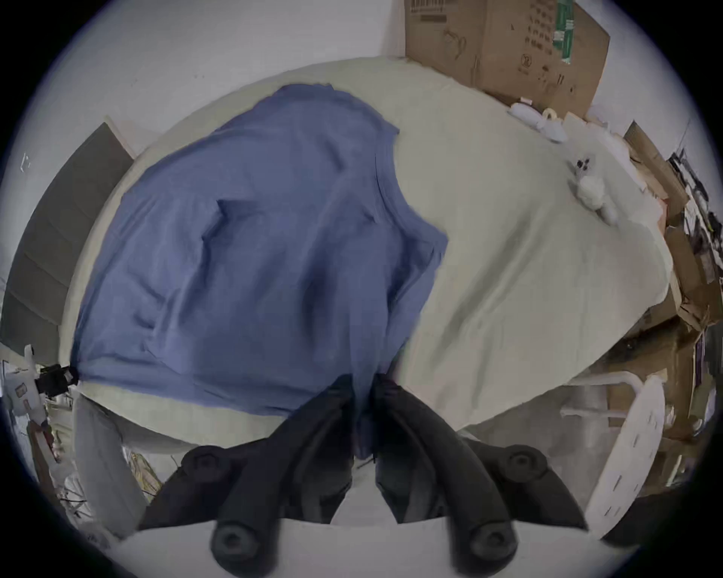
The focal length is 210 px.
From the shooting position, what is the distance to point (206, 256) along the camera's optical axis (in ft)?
0.536

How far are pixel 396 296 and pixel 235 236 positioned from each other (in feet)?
0.497

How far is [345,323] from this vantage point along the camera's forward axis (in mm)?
134

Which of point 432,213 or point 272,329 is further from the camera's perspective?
point 432,213

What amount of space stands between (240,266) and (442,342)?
163mm

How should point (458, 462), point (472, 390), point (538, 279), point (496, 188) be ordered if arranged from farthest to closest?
point (496, 188)
point (538, 279)
point (472, 390)
point (458, 462)

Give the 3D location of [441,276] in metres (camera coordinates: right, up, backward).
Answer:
(0.057, 0.009, -0.143)

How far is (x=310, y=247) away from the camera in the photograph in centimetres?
15.9

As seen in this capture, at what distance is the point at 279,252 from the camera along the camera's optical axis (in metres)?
0.160

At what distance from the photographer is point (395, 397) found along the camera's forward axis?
0.080 meters

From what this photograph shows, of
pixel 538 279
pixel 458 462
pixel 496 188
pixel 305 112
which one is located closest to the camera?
pixel 458 462

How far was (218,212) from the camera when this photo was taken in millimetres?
181

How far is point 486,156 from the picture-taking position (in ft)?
0.649

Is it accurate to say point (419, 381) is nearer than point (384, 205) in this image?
Yes

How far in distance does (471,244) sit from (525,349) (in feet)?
0.297

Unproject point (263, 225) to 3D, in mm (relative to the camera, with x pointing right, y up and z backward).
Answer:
(-86, 57, -172)

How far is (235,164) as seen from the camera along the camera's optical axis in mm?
217

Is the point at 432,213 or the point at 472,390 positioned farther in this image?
the point at 432,213

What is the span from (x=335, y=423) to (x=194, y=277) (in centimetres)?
17.1

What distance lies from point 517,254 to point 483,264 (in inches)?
1.48

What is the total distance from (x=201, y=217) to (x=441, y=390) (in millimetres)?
271

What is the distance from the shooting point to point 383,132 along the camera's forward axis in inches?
8.23

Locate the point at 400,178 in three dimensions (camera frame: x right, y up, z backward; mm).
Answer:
(37, 105, -184)
